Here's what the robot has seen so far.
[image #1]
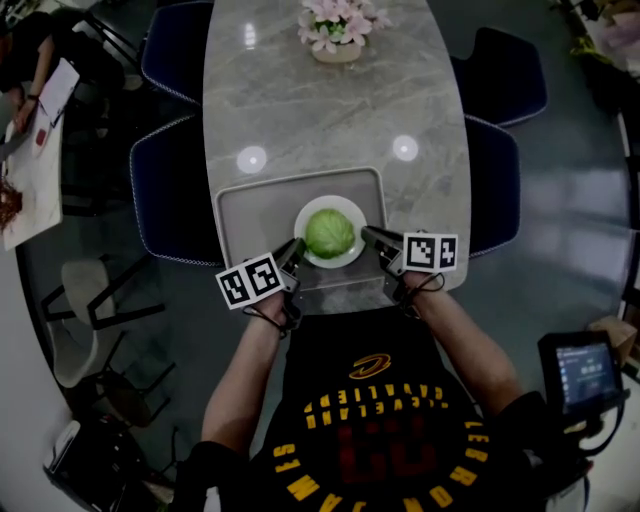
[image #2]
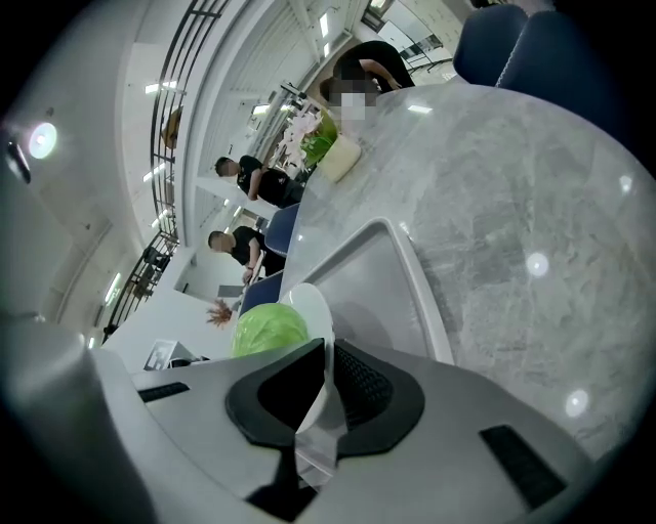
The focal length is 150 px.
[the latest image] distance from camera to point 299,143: 31 centimetres
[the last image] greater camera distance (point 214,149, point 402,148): point 214,149
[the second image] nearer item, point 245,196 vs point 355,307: point 355,307
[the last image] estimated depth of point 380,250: 18 centimetres
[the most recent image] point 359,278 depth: 19 centimetres
